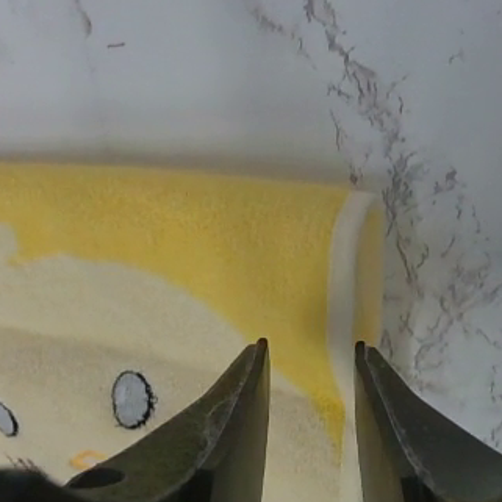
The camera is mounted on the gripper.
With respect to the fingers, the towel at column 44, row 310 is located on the left.
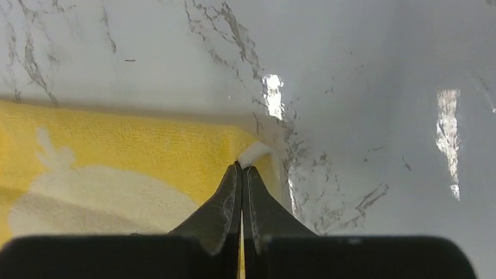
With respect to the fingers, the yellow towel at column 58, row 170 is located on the left.
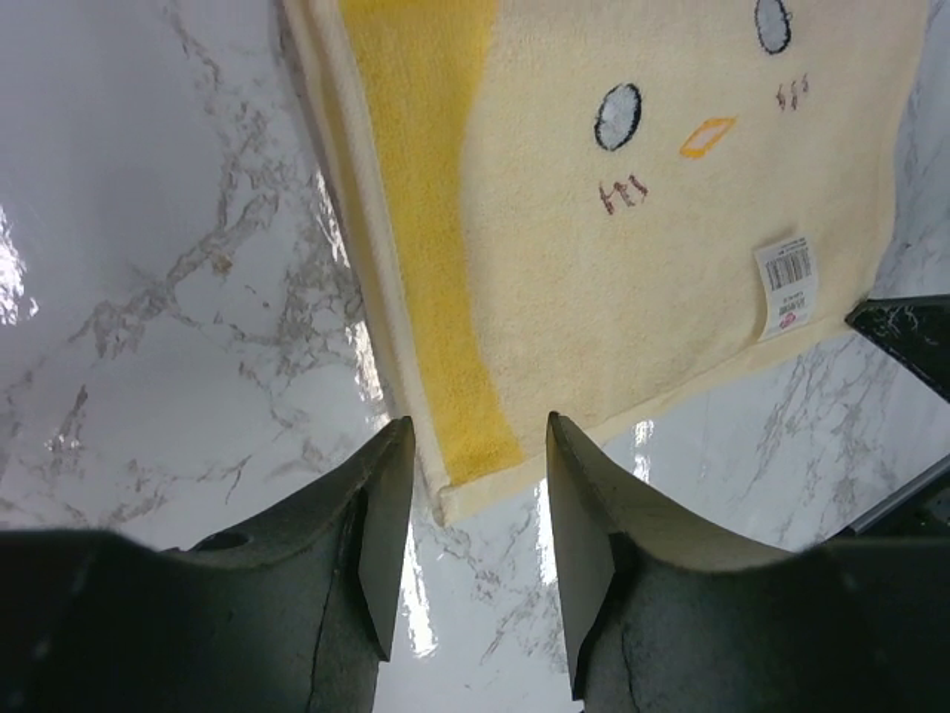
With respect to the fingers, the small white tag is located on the right.
